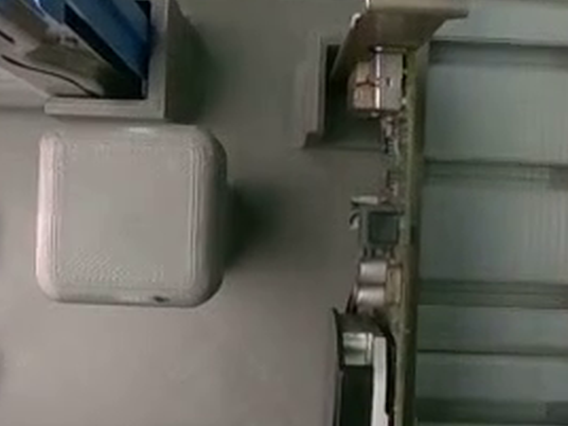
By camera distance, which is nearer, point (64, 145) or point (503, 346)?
point (64, 145)

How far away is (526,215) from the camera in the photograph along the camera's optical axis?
27.3 centimetres

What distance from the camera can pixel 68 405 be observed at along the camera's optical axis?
270 millimetres

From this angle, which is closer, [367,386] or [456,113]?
[367,386]

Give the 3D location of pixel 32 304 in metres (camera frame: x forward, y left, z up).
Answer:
(0.271, 0.081, -0.030)

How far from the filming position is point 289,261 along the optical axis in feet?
0.888

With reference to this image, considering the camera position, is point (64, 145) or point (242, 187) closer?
point (64, 145)

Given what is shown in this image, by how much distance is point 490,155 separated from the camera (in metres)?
0.274

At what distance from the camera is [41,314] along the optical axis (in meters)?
0.270

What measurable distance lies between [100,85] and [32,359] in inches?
3.86

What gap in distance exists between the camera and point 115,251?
0.429 feet

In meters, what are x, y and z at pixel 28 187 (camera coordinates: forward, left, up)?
(0.271, 0.082, 0.008)

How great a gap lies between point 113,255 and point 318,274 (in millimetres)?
145

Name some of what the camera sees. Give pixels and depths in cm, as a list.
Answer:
- grey block (130,213): 13.1 cm
- gpu (378,378): 19.4 cm
- grey holder tray (255,378): 27.0 cm

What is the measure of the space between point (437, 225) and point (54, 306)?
127mm

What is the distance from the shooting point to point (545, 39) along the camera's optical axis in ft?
0.900

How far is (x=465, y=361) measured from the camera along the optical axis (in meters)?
0.273
